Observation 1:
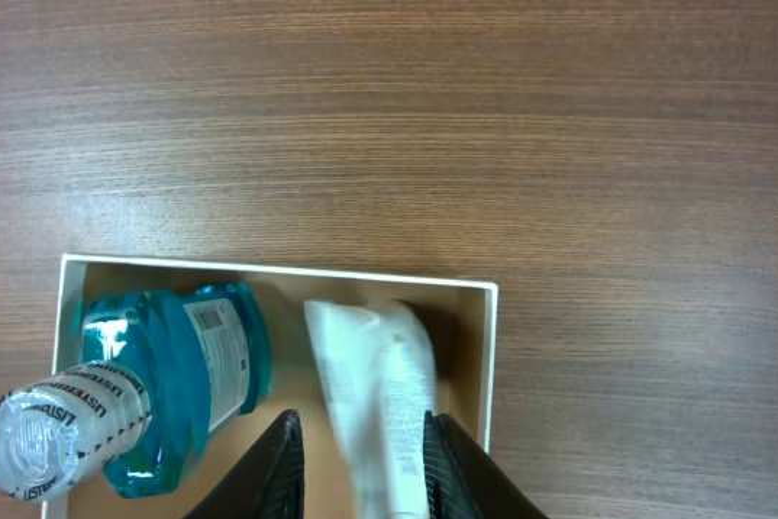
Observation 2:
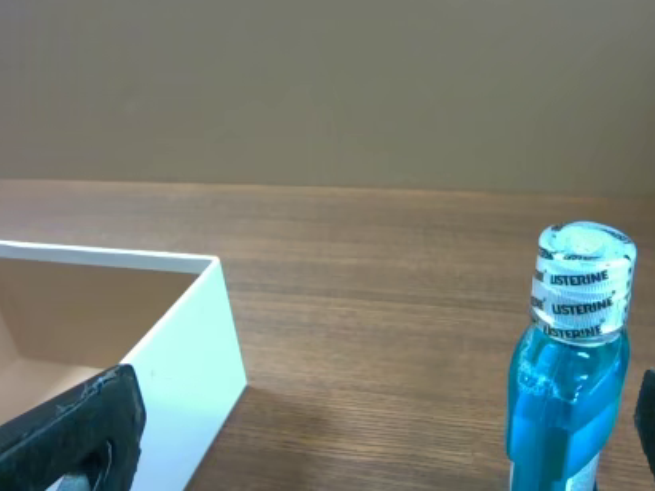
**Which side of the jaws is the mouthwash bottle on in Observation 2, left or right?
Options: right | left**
right

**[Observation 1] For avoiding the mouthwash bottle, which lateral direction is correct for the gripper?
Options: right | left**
right

